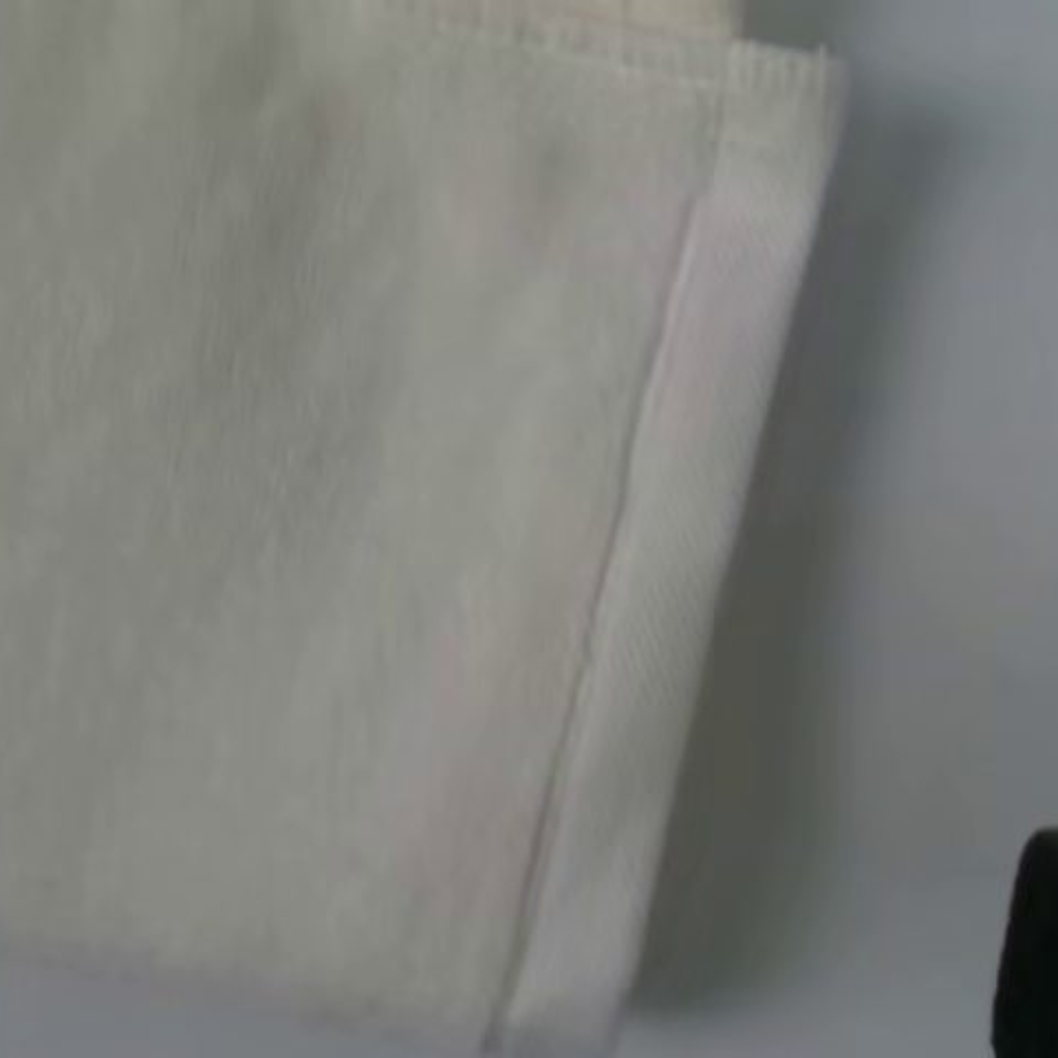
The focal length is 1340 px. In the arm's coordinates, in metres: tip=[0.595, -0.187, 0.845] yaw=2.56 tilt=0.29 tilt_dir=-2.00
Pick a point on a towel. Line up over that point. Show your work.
Towel: pixel (212, 486)
Where the gripper would land: (458, 636)
Gap right in the picture ≈ -0.042 m
Gap up in the picture ≈ 0.025 m
Picture right, in the arm's axes = (cos(yaw), sin(yaw)) = (cos(2.56), sin(2.56)) = (-0.836, 0.549)
Picture up, in the arm's axes = (-sin(yaw), cos(yaw)) = (-0.549, -0.836)
Move = gap right * picture right + gap up * picture up = -0.042 * (-0.836, 0.549) + 0.025 * (-0.549, -0.836) = (0.021, -0.044) m
Goal = tip + move = (0.595, -0.187) + (0.021, -0.044) = (0.616, -0.231) m
Distance to move = sqrt(0.021^2 + (-0.044)^2) = 0.049 m
Lined up to begin with (within 0.02 m)? 0.049 >= 0.02, so no
